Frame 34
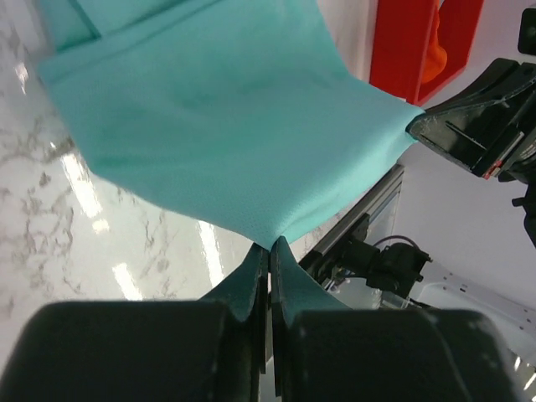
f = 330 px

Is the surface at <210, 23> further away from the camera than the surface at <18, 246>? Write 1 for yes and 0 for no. 1
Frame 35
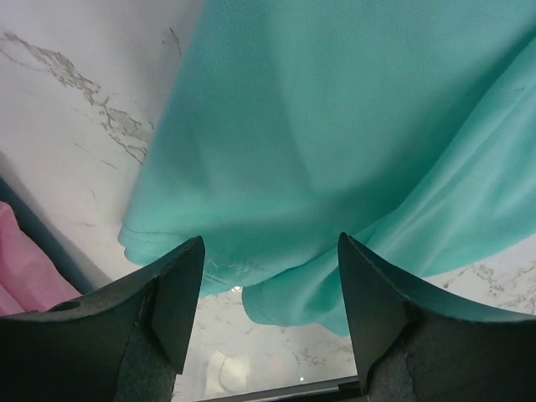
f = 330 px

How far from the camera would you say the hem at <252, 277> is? roughly 19.4 cm
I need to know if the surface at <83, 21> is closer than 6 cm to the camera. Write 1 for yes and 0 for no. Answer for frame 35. 0
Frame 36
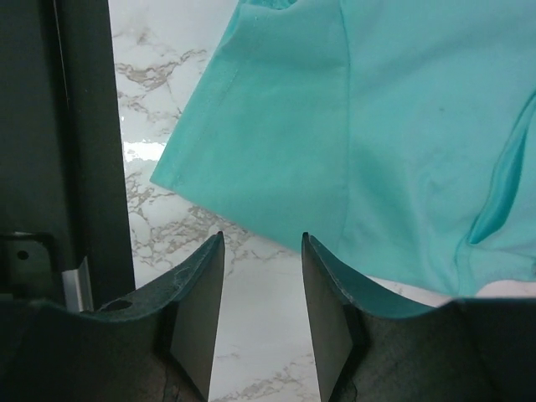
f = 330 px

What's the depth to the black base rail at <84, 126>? roughly 19.5 cm
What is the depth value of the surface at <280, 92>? roughly 21.1 cm
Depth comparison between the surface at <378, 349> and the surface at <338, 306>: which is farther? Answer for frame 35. the surface at <338, 306>
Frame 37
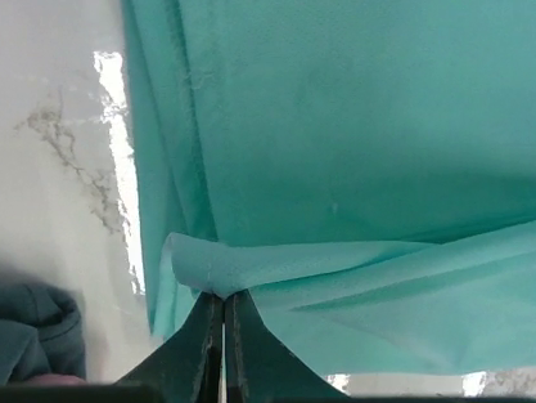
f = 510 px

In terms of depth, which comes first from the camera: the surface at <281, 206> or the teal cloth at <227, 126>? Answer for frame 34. the surface at <281, 206>
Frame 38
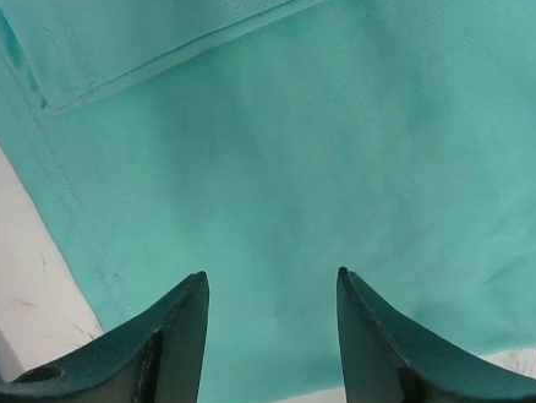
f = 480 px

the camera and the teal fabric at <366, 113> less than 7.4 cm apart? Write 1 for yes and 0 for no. 0
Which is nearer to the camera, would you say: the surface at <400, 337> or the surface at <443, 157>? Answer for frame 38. the surface at <400, 337>
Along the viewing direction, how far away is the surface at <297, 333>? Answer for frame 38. roughly 23.1 cm
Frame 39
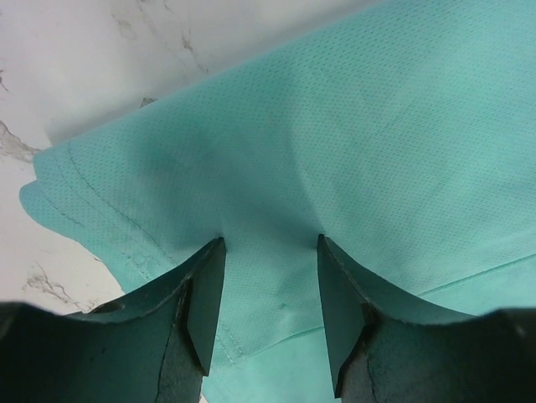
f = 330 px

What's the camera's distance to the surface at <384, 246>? roughly 15.3 cm
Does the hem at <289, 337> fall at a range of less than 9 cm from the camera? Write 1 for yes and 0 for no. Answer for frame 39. 0
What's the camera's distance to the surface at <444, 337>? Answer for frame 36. roughly 3.8 cm
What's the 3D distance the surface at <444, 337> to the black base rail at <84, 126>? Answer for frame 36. roughly 21.3 cm
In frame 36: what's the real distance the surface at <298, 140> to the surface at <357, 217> roughly 7.6 cm
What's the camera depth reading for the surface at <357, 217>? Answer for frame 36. roughly 24.8 cm
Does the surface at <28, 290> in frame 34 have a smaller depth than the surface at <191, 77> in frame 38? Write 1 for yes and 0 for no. 0
